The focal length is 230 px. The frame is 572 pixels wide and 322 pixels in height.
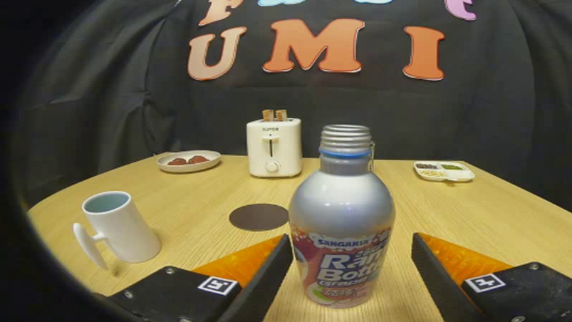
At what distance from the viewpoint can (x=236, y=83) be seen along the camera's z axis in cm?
90.2

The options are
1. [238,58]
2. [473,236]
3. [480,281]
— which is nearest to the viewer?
[480,281]

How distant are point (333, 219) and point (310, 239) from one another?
2.5 cm

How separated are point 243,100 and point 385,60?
591 mm

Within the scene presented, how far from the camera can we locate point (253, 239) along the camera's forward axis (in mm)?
314

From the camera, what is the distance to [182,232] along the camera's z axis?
320mm

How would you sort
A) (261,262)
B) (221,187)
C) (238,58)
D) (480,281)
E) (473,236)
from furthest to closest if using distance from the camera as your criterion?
(238,58)
(221,187)
(473,236)
(261,262)
(480,281)

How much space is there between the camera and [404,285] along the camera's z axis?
19.0 cm

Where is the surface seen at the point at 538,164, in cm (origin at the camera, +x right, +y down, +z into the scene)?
(105.6, 3.2, 52.0)

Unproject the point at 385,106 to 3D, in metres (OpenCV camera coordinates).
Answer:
(0.360, -0.235, 0.772)

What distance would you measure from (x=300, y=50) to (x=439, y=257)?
899 millimetres

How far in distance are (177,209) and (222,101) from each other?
665 mm

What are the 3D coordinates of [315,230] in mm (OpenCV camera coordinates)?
(17, 49, 135)

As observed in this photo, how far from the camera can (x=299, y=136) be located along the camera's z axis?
2.056ft

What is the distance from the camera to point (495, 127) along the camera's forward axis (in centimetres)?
62.9

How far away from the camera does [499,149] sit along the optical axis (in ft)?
2.094

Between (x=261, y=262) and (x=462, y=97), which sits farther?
(x=462, y=97)

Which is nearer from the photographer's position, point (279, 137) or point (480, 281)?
point (480, 281)

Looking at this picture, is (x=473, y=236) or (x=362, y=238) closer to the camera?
(x=362, y=238)

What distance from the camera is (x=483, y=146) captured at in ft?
2.218

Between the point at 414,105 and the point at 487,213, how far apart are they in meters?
0.574

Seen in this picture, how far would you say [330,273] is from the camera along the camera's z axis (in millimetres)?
144

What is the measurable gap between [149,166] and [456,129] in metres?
1.178
